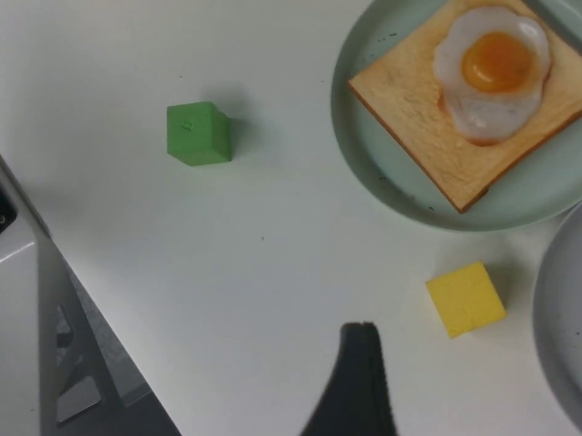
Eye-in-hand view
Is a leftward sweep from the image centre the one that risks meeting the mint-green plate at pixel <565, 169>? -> no
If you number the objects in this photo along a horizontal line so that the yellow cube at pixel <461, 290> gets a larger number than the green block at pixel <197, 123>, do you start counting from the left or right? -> left
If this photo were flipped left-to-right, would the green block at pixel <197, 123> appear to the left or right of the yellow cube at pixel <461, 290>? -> right
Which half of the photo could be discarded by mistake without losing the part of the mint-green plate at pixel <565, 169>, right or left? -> left
